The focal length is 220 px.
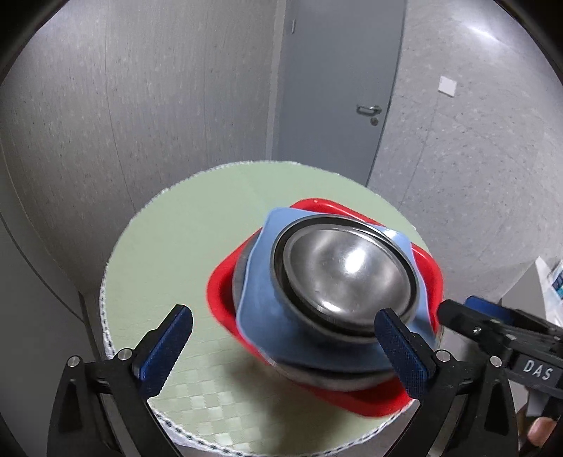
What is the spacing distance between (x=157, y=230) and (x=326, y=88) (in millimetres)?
1407

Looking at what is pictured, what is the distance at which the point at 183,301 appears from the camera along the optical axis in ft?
1.062

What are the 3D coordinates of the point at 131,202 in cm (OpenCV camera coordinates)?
(-102.5, -25.9, 120.8)

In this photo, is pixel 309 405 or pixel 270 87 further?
pixel 270 87

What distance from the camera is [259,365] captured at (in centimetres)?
26.9

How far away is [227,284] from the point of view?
0.290 metres

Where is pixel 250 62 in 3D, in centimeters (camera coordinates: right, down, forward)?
(-24.2, -130.3, 119.4)

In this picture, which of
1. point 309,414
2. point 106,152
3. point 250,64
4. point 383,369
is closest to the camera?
point 383,369

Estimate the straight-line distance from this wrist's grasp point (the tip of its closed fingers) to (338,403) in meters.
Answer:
0.163

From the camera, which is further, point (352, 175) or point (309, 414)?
point (352, 175)

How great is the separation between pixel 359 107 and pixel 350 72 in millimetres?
246

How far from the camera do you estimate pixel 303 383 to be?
18.8 centimetres

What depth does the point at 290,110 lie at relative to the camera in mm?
1529

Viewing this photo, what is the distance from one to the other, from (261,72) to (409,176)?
131.8cm

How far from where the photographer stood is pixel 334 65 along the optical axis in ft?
3.489

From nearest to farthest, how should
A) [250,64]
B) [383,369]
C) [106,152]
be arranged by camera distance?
[383,369] < [106,152] < [250,64]

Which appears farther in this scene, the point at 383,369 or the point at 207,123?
the point at 207,123

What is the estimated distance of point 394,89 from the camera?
2.945 feet

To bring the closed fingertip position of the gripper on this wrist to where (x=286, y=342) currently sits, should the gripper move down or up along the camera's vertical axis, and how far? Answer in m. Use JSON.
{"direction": "down", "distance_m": 0.064}

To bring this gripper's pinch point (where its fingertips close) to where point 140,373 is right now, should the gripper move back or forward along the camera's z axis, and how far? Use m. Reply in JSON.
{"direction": "back", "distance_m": 0.075}

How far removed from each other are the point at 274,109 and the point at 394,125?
101.9 centimetres

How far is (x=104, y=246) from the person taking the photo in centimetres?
117.4

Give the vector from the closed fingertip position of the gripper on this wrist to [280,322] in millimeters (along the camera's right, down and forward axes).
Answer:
(-3, 46, 76)

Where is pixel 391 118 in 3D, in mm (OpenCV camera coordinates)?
(630, -709, 1017)

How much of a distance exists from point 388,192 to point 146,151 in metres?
1.573

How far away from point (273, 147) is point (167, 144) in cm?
98.9

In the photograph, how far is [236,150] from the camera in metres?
1.666
